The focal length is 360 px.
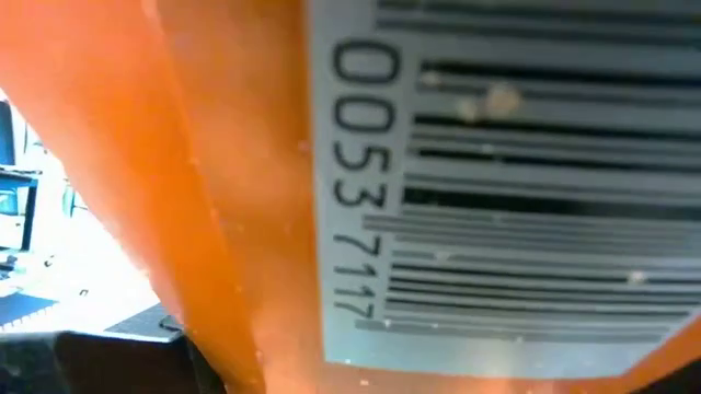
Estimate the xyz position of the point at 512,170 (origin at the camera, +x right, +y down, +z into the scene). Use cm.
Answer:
(1.7, -0.3, 3.8)

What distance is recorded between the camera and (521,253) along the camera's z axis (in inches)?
1.69

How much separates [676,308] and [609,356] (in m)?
0.011

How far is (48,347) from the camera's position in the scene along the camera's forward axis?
3.5cm

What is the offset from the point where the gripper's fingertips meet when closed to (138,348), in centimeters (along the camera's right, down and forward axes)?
(-3.8, 0.0, -6.5)

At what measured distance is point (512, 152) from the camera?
3.7 cm

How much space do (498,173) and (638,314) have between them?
0.096ft

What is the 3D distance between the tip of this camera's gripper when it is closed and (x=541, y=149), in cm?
7.8

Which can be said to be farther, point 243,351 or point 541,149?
point 243,351

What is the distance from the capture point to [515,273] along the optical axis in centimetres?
4.4

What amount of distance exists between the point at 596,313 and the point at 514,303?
0.037 ft

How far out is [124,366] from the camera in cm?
4.2

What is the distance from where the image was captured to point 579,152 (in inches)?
1.42

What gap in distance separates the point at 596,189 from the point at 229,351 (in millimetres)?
58

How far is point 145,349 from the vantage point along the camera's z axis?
0.046 m

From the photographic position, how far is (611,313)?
46mm

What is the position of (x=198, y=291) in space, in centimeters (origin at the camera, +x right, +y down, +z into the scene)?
(-2.3, 1.4, 5.3)

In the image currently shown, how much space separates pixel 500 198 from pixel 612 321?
2.6 centimetres

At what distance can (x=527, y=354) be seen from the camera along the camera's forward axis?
0.052m

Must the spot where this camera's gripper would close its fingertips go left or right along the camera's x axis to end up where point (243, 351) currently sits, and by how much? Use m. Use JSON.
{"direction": "left", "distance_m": 0.028}

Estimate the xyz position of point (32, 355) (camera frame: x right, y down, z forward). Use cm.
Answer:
(-3.2, 1.5, 3.5)
